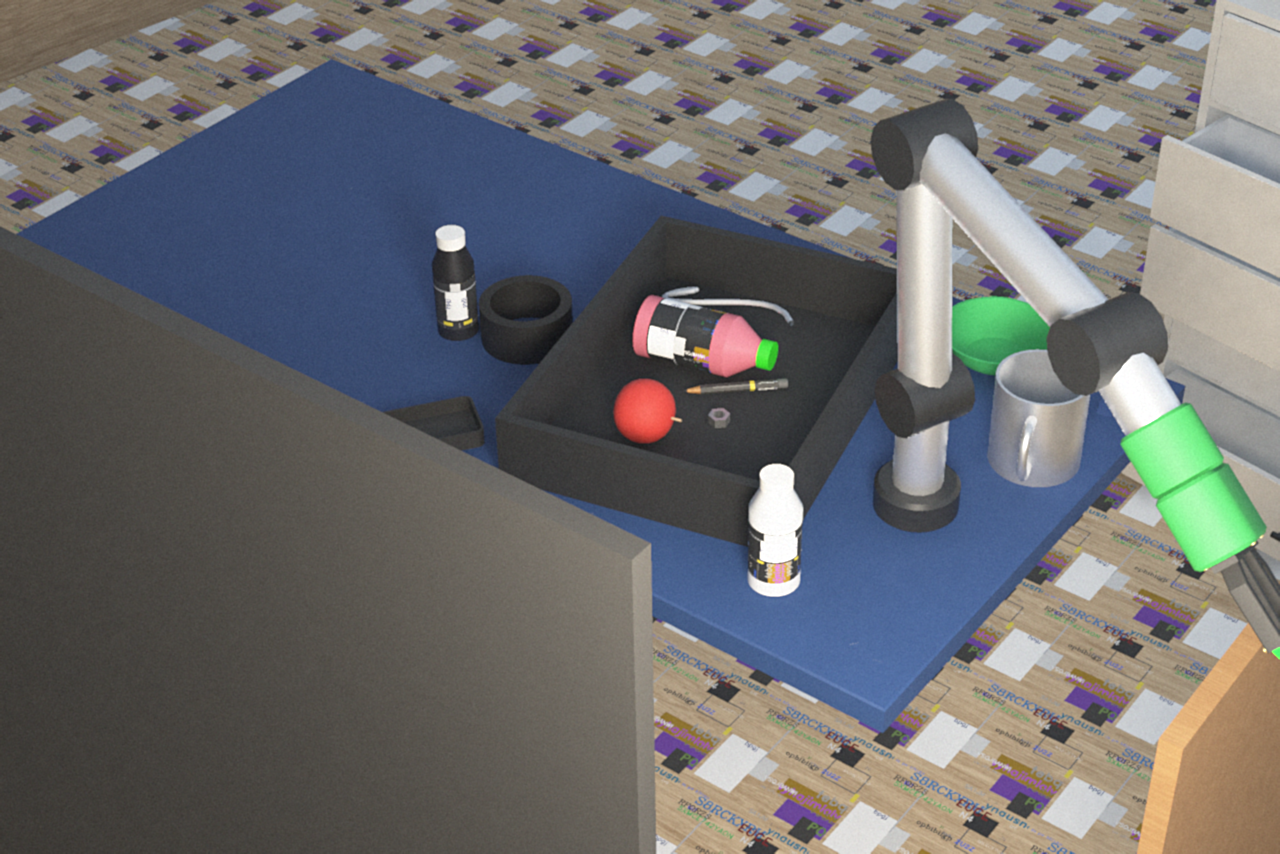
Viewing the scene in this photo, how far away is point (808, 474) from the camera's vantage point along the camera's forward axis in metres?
2.01

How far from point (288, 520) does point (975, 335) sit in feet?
3.08

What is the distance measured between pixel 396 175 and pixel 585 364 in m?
0.49

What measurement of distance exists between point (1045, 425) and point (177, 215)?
42.38 inches

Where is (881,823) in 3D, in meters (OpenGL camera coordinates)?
(0.333, -0.547, -2.908)

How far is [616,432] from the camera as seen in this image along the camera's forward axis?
2145 mm

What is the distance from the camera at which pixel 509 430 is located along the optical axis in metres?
2.05

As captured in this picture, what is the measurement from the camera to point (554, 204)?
2.50m

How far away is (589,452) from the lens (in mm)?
2022

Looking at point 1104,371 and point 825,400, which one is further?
point 825,400

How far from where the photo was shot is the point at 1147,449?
161.7cm

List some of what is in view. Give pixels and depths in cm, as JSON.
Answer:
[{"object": "pencil", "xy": [739, 386], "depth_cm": 219.0}]

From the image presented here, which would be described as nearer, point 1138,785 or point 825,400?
point 825,400

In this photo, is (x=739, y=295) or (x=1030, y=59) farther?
(x=1030, y=59)

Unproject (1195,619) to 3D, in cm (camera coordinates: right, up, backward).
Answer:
(84.8, -29.4, -322.0)

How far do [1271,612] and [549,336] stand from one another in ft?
2.92

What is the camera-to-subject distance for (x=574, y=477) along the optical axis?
2.05 m

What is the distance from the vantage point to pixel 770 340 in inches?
89.26
